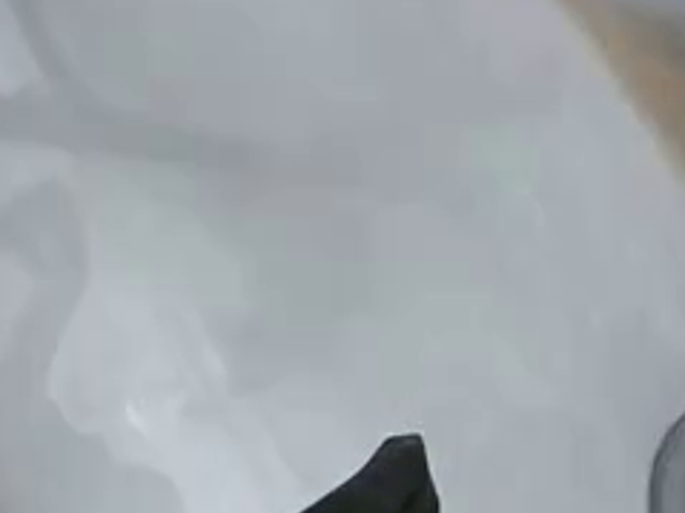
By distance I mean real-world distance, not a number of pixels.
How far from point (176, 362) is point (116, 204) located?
100mm

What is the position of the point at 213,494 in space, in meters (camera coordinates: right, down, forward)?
(-0.066, 0.127, 0.514)

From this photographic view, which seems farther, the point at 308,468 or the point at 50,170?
the point at 50,170

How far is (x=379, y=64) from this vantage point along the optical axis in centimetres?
45.4

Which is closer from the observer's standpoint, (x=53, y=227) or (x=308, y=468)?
(x=308, y=468)

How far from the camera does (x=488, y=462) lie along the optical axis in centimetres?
40.6

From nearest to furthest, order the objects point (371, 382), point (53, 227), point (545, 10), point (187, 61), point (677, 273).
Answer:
point (677, 273) → point (545, 10) → point (371, 382) → point (187, 61) → point (53, 227)

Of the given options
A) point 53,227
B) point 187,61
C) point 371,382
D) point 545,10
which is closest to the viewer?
point 545,10

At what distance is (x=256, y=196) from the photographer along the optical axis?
1.647 ft

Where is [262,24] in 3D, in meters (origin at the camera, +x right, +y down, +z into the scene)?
(-0.037, -0.117, 0.503)

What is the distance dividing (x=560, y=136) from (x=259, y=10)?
0.189m

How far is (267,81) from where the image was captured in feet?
1.638

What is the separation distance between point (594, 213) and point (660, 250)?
0.034 m

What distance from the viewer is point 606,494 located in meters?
0.369

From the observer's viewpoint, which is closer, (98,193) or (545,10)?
(545,10)

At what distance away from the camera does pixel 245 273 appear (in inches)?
19.87

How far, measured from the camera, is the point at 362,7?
1.517 feet

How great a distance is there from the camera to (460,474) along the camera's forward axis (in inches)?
16.36

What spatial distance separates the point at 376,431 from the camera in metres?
0.447

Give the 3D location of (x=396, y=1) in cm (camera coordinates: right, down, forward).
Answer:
(2.7, -11.9, 44.9)

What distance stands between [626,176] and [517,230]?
0.181 feet

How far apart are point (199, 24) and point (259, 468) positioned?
0.237 metres

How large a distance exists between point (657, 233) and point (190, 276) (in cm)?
26.7
